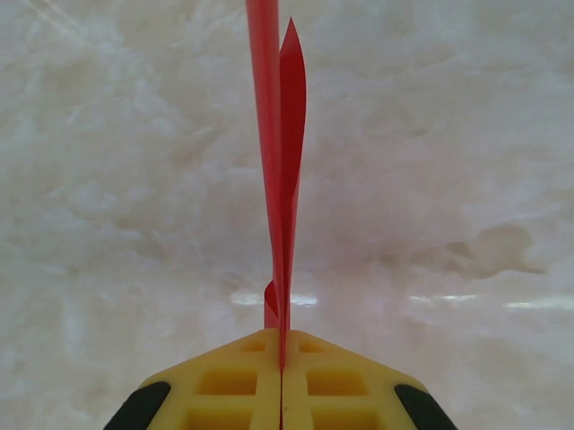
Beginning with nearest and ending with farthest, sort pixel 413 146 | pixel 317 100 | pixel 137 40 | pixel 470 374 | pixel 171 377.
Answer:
pixel 171 377, pixel 470 374, pixel 413 146, pixel 317 100, pixel 137 40

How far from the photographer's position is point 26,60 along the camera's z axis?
12.03 inches

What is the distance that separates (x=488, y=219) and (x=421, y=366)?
0.279 feet

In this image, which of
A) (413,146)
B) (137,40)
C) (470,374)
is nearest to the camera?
(470,374)

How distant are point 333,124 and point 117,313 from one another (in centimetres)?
19.0

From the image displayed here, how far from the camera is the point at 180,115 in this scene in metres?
0.251

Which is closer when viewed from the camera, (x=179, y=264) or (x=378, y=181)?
(x=378, y=181)

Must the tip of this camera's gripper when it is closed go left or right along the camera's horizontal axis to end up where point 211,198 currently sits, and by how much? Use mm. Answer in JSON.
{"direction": "left", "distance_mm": 47}

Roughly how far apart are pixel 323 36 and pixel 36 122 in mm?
242

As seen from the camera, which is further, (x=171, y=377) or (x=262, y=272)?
(x=262, y=272)

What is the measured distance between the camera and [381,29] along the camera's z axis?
220 millimetres

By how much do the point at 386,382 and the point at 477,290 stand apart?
145mm

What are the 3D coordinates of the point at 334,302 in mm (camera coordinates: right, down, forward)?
(31, 48, 201)

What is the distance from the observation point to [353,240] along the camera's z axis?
20.4 cm

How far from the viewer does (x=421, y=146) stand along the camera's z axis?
0.662 feet

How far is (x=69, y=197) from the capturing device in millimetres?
266

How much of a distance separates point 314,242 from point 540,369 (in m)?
0.128

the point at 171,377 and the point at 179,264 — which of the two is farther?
the point at 179,264

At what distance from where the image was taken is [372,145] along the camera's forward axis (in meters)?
0.210

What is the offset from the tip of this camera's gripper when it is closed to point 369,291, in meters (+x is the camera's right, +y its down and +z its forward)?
(0.049, 0.007, 0.103)

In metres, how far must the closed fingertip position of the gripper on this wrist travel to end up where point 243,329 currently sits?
0.126

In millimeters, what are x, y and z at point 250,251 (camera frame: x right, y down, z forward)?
(-19, 21, 220)

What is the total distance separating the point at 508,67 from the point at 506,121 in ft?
0.105

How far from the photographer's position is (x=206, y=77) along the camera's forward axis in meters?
0.250

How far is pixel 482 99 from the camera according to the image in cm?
19.7

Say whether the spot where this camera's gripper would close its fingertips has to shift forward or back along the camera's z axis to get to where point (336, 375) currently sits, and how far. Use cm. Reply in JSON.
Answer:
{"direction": "back", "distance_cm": 2.3}

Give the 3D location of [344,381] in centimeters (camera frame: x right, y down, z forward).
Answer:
(1.3, 3.3, 7.1)
